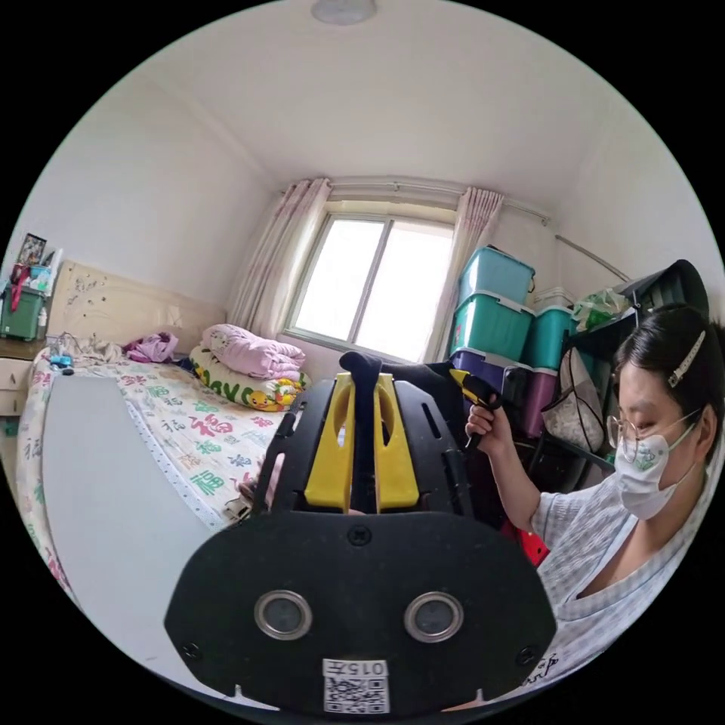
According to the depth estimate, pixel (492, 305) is 1.05 m from the camera.
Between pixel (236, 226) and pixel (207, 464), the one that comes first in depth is pixel (207, 464).
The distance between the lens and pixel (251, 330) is 2.15 m.
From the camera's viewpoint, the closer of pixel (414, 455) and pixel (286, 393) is pixel (414, 455).
